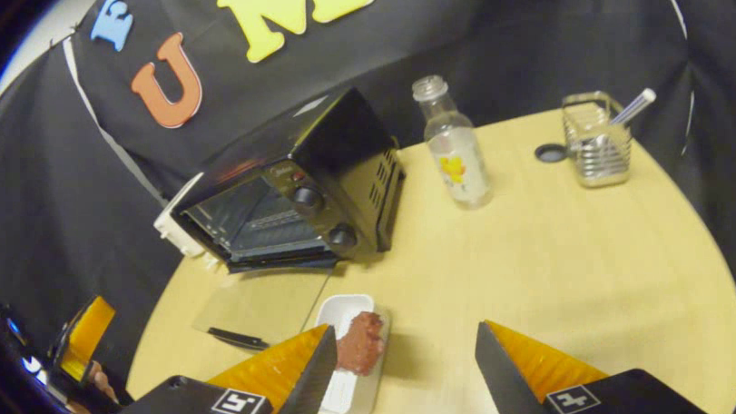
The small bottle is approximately 5.8 cm in width.
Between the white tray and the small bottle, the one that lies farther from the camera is the small bottle.
